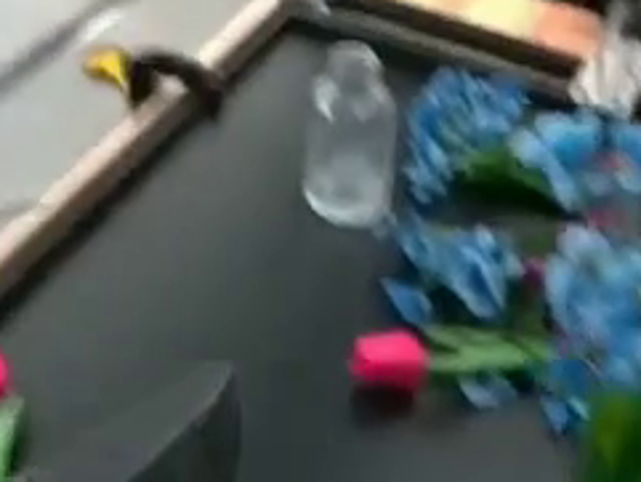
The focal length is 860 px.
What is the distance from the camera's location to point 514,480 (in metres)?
0.506

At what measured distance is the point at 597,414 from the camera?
0.295 m

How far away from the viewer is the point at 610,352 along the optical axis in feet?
0.779

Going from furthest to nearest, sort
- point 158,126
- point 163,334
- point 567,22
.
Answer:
point 567,22 > point 158,126 > point 163,334

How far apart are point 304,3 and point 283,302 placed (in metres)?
0.351

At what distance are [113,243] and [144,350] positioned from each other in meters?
0.101

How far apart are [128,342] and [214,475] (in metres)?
0.497

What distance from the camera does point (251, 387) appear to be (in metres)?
0.552

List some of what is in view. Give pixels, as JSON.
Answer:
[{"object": "small clear vase", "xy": [347, 137]}]

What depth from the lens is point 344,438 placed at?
1.729 feet

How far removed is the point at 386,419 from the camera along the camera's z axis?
1.758 feet

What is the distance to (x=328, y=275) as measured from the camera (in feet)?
2.021

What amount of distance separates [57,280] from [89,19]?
183.2cm

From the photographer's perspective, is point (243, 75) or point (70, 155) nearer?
point (243, 75)

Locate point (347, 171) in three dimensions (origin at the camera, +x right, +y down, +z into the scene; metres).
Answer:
(0.021, -0.050, 0.622)

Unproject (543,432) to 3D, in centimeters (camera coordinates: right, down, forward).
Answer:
(14.1, 12.0, 52.9)

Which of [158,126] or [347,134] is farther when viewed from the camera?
[158,126]

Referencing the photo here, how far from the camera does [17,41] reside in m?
2.224
